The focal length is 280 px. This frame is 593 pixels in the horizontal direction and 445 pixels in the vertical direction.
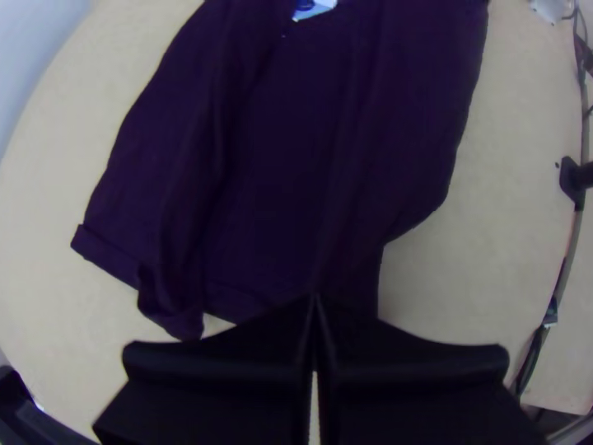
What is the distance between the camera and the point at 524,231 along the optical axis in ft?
0.680

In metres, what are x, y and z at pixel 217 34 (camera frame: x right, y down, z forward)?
(-0.082, -0.188, 0.232)

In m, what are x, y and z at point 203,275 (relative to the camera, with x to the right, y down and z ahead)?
(-0.074, 0.042, 0.216)

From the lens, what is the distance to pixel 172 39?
0.839 feet

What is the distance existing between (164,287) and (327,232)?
131 mm

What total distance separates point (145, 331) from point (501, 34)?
52.7 centimetres

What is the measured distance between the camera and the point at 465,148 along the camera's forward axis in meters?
0.220

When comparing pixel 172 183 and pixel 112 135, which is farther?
pixel 112 135

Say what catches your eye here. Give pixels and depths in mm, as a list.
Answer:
- t-shirt [291,165]: 224 mm

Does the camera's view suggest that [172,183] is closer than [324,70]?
Yes

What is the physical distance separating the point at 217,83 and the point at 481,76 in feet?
0.865

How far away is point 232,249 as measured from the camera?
0.718 feet

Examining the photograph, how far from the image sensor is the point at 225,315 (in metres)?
0.212

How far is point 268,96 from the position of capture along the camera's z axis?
22.9cm

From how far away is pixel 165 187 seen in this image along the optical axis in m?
0.227

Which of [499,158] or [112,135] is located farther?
[112,135]

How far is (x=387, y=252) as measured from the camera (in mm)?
215

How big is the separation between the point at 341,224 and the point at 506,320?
183mm
